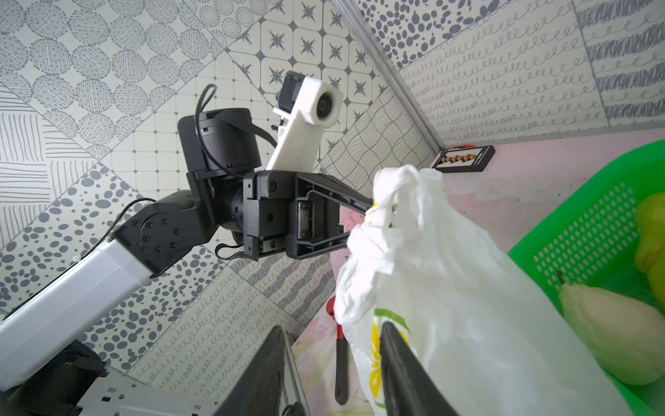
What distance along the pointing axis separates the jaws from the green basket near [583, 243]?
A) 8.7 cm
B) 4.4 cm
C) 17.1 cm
C
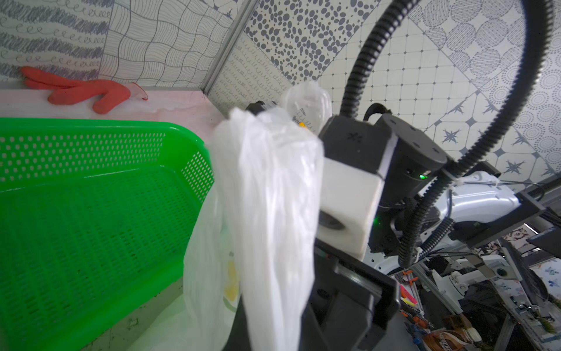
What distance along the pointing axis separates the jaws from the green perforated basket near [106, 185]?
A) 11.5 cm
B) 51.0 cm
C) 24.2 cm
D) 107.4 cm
C
